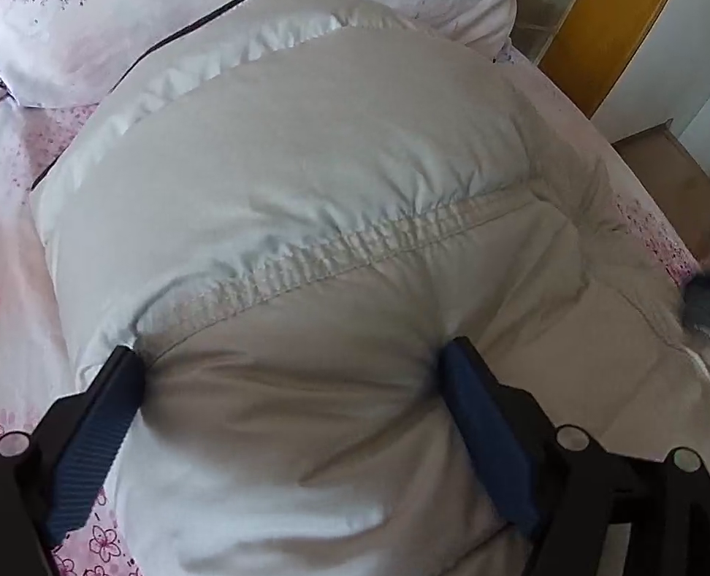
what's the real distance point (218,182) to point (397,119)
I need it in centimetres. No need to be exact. ~5 centimetres
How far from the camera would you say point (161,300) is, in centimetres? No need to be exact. ~11 centimetres
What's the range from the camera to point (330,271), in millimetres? ~106 millimetres
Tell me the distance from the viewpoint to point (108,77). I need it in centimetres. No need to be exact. ~24 centimetres
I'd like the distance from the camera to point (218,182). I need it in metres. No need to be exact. ~0.11 metres
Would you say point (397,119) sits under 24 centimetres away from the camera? Yes
